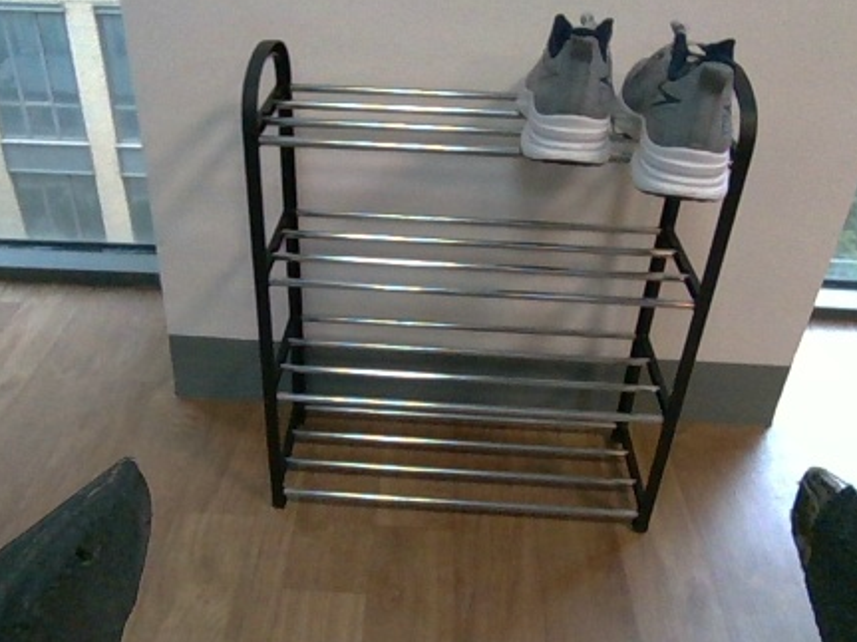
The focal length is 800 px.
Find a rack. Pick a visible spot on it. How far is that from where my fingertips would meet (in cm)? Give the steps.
Where the fingertips would meet: at (462, 487), depth ~ 10.2 cm
Rack: at (414, 398), depth ~ 110.6 cm
Forward = object depth - fingertip depth = 110.6 - 10.2 = 100.4 cm
Right of the fingertips ~ 2.2 cm
Down from the fingertips ~ 8.7 cm
Total distance = sqrt(forward**2 + right**2 + down**2) = sqrt(100.4**2 + 2.2**2 + 8.7**2) = 100.8 cm
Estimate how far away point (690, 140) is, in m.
0.665
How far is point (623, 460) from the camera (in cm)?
104.8
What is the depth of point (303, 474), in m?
1.043
